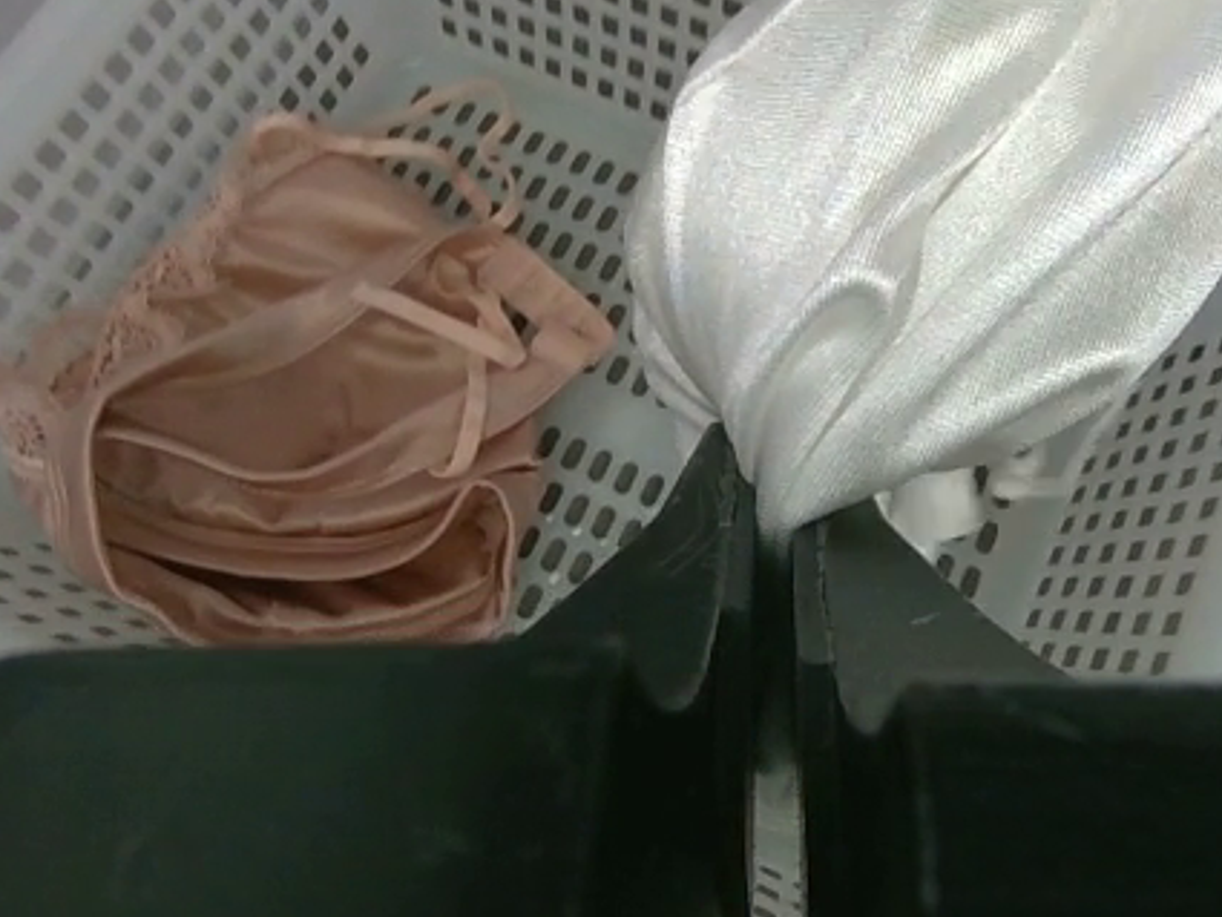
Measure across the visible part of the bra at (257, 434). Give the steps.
Actual size ≈ 15.6 cm
Opposite edges: (50, 534), (569, 285)
Size in pixels = √((569 − 50)² + (534 − 285)²) = 576 px
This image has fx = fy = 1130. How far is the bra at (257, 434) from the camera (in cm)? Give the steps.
Depth = focal length × actual size / size in pixels = 1130 × 15.6 / 576 = 30.6 cm
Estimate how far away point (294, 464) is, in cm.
30.8
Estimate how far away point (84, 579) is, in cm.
26.9
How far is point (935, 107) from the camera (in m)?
0.103
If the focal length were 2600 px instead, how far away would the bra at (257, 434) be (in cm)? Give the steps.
Depth = focal length × actual size / size in pixels = 2600 × 15.6 / 576 = 70.4 cm
